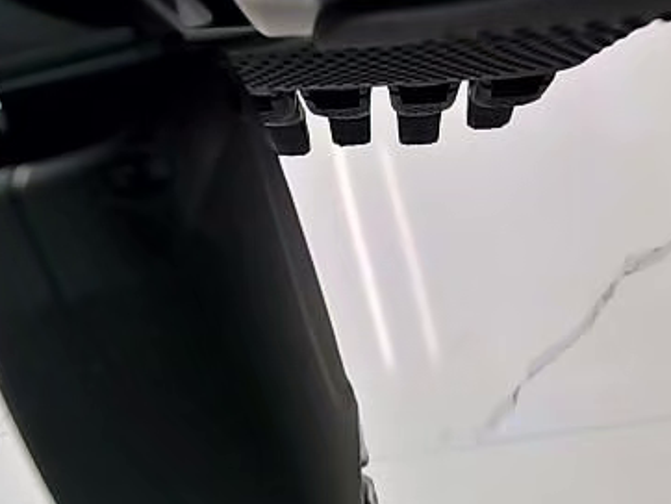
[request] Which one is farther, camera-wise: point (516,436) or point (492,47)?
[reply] point (516,436)
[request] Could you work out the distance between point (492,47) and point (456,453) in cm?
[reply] 63.7
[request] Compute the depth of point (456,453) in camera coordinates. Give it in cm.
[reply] 64.0
